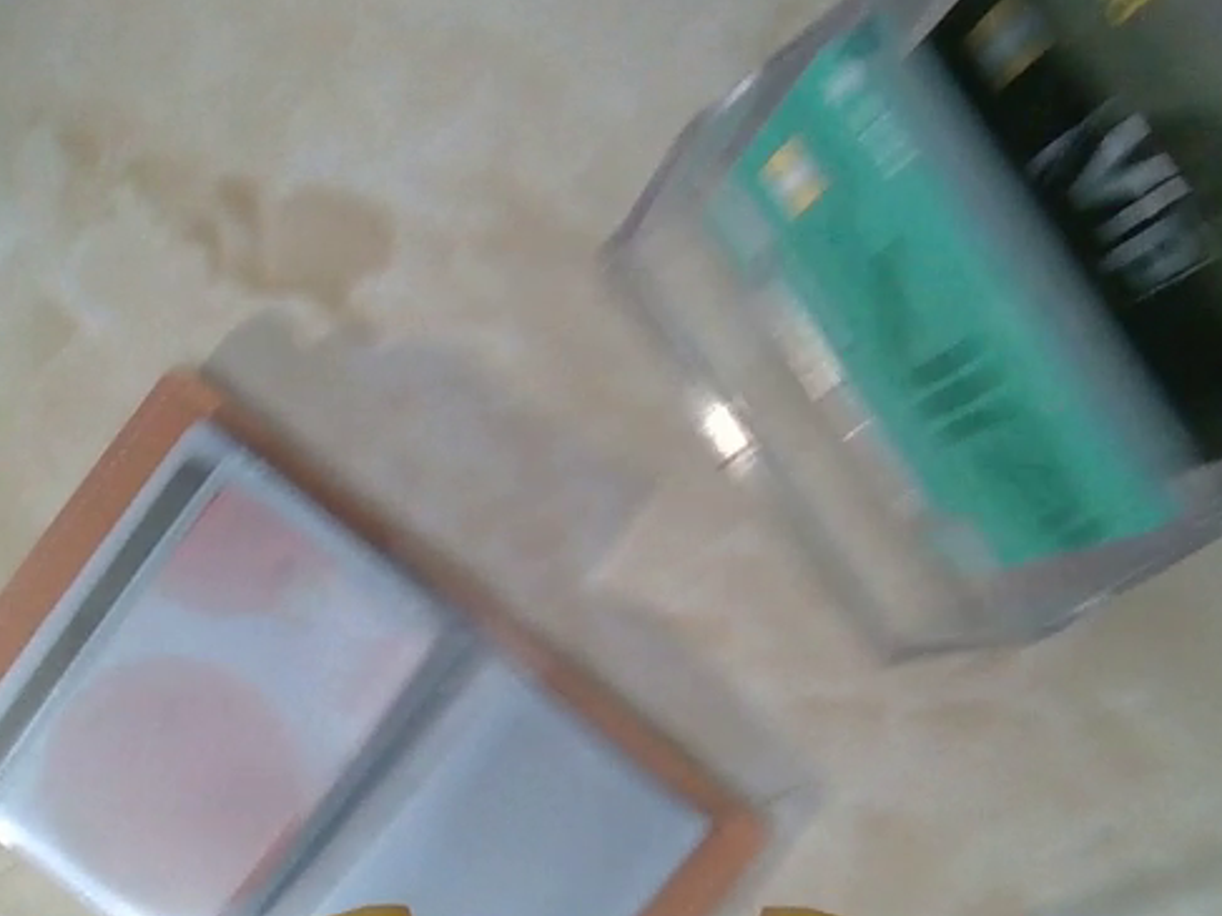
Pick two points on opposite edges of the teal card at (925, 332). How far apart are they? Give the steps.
Real size ≈ 9.1 cm
Opposite edges: (781, 104), (1065, 551)
Size in pixels = √((1065 − 781)² + (551 − 104)²) = 530 px
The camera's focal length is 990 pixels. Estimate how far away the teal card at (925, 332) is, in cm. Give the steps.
Distance = focal length × real size / size in pixels = 990 × 9.1 / 530 = 17.0 cm
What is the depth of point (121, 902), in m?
0.205
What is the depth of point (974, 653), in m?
0.208
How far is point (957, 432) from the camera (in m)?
0.178
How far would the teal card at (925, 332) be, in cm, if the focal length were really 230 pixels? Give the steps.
Distance = focal length × real size / size in pixels = 230 × 9.1 / 530 = 3.9 cm
